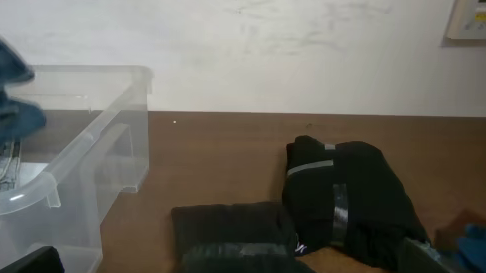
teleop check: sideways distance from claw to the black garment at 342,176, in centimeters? Right by 13.1 centimeters.
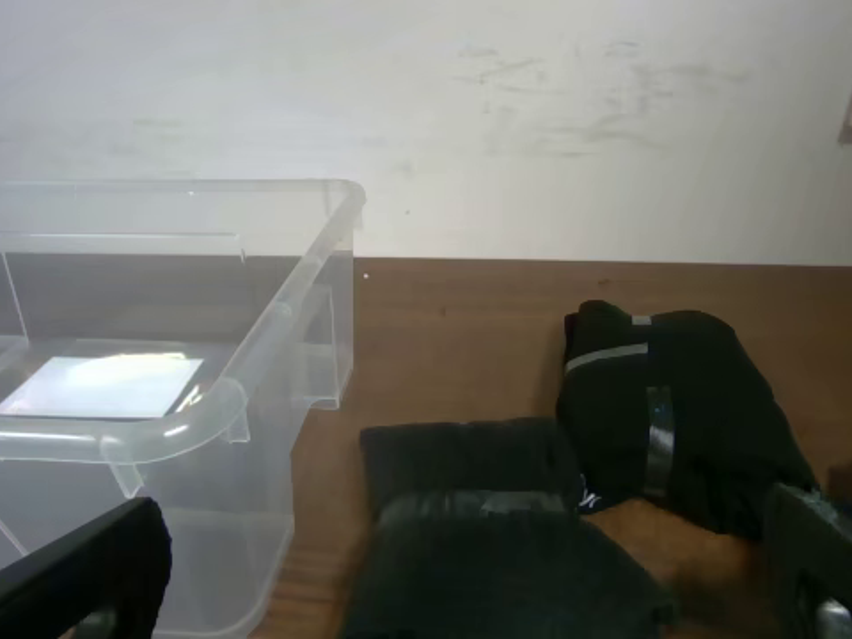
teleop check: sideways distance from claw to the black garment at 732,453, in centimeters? Right by 14.8 centimeters.
